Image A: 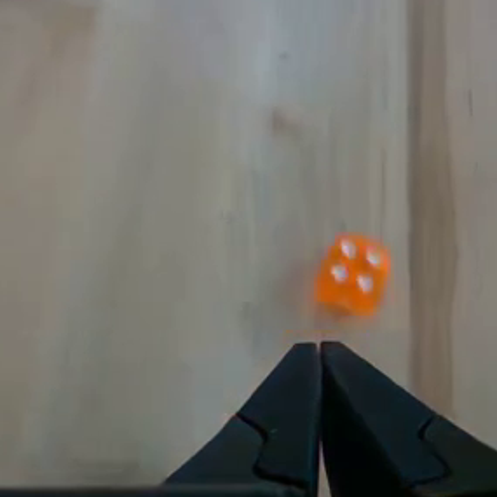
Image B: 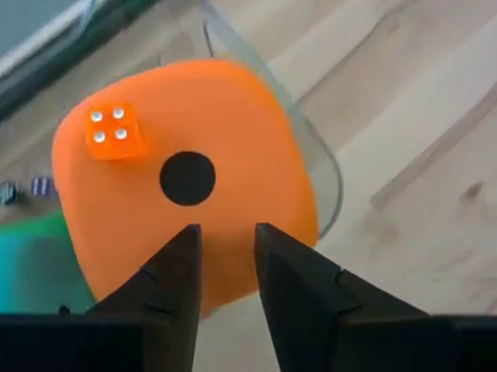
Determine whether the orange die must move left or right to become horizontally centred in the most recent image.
right
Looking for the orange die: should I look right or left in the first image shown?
right
